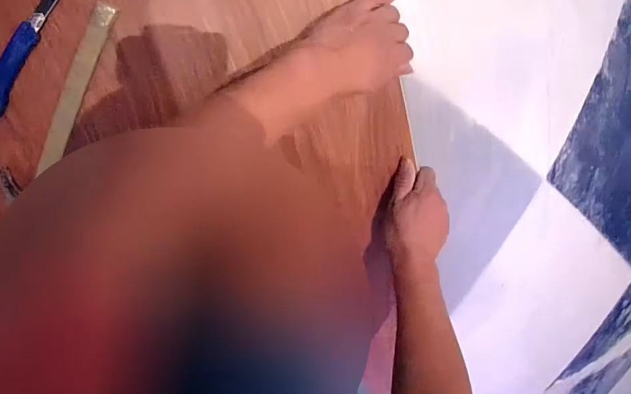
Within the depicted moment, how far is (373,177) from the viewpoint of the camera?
53.2 centimetres

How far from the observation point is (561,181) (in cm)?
66.7

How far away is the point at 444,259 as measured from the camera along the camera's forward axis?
2.268 ft

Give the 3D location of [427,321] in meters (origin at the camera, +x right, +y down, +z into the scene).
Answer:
(0.128, 0.136, 0.439)

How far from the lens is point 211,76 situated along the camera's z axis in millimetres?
465

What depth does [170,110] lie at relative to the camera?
1.530ft

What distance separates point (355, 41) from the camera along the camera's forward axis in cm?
39.4

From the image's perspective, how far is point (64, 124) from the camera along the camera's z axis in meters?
0.418

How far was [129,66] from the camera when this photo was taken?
0.432m

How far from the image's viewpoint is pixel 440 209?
1.688ft

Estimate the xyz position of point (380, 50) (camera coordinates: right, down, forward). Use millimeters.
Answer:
(70, -148, 404)
